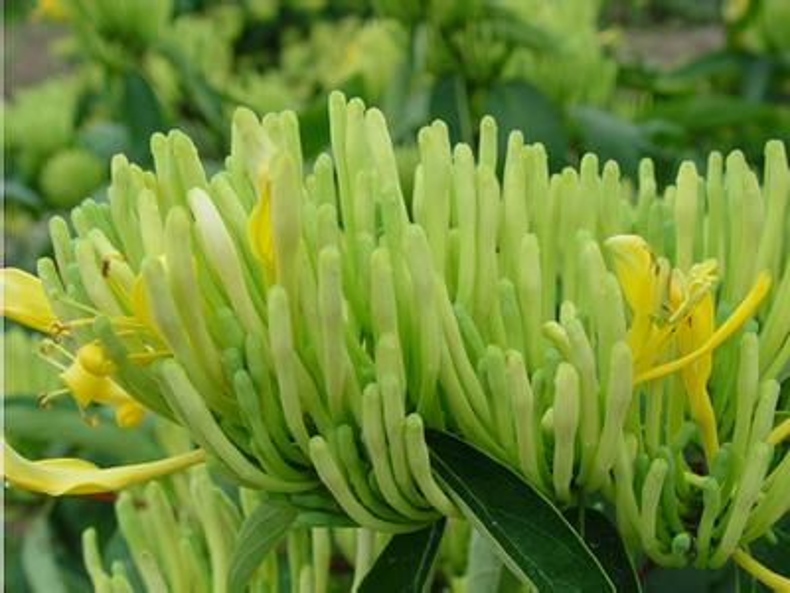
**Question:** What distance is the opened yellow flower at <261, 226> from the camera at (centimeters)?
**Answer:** 30 centimeters

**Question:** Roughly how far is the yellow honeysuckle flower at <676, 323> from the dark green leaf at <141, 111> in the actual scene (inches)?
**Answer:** 14 inches

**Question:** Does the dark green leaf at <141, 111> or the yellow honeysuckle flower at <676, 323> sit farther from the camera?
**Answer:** the dark green leaf

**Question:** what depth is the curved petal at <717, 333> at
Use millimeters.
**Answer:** 311 millimeters

